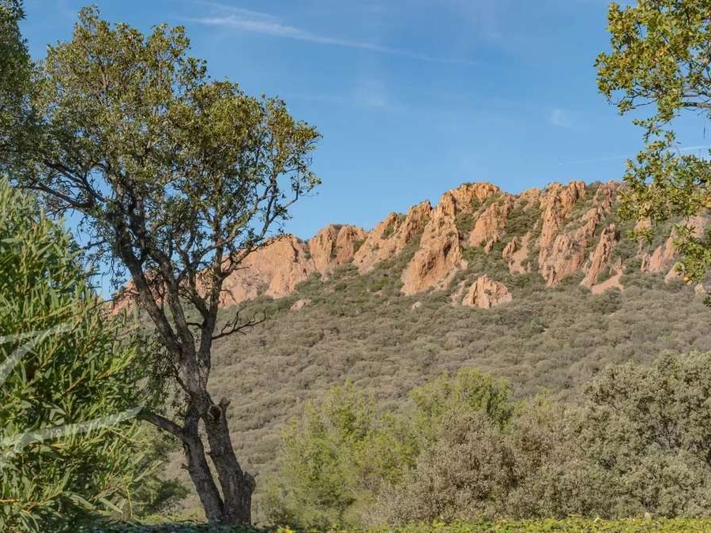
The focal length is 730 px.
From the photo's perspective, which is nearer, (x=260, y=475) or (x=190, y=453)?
(x=190, y=453)

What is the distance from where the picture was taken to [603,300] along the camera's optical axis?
66544 mm

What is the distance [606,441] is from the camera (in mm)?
28530

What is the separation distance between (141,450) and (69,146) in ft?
33.5

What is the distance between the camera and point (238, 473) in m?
16.3

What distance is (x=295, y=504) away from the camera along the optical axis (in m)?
43.9

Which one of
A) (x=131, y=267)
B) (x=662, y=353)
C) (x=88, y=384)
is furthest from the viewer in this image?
(x=662, y=353)

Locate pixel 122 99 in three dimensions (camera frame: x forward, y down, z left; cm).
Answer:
(1684, -391, 547)

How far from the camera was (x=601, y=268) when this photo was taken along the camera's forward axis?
74.3m

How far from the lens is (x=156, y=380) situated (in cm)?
1732

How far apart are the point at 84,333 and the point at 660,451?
26064 mm

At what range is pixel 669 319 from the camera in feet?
185

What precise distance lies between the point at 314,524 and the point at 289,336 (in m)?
32.4

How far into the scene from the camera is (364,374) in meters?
61.0

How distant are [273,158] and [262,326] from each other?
199 ft

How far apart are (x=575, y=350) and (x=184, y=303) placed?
42.4 metres

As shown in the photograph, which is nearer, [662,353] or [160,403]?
[160,403]

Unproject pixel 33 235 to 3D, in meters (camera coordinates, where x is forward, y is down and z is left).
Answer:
(7.29, -0.32, 3.29)

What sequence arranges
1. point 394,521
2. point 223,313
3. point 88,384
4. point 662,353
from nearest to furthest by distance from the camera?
point 88,384
point 394,521
point 662,353
point 223,313

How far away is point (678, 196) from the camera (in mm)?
13425

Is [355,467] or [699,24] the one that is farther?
[355,467]

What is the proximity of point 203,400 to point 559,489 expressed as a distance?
40.4 ft

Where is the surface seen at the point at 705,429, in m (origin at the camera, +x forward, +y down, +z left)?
(27.87, 6.14, -13.10)
